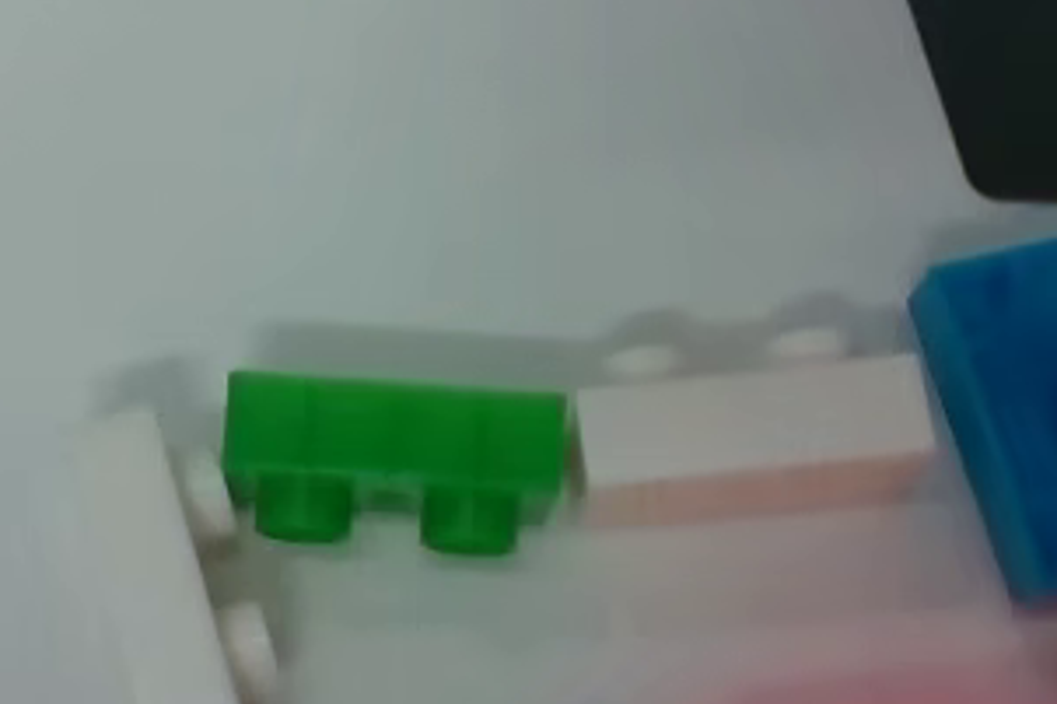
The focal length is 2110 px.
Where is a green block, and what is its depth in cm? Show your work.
Pixel: (316, 453)
Opposite edges: (227, 454), (565, 478)
Span in the image = √((565 − 227)² + (478 − 454)²) = 339 px
Actual span ≈ 3.1 cm
Distance = focal length × actual span / span in the image = 2110 × 3.1 / 339 = 19.3 cm
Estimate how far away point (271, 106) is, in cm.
22.2
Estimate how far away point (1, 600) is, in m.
0.208
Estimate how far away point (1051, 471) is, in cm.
19.7
